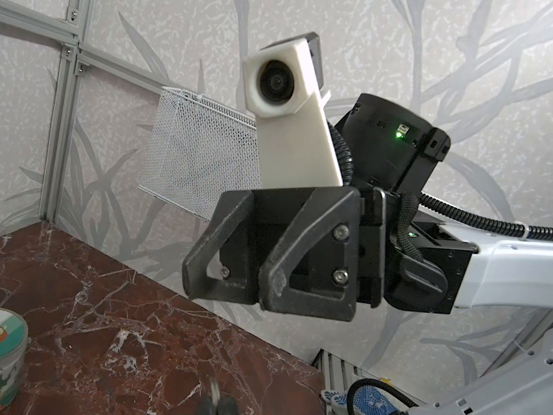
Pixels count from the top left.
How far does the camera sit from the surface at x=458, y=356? 71.3 cm
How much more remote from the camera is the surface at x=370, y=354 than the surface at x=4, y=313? 40.1 cm
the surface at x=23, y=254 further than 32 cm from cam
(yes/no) yes
